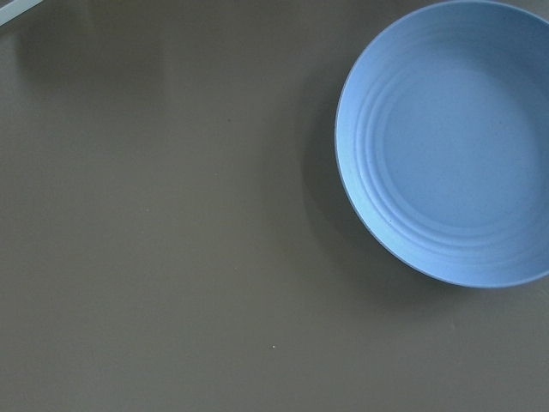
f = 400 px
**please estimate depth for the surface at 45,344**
31.5 centimeters

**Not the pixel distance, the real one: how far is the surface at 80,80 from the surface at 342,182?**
23.3 centimeters

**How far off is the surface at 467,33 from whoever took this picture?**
33.2 centimeters

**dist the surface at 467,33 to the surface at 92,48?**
31.5 centimeters

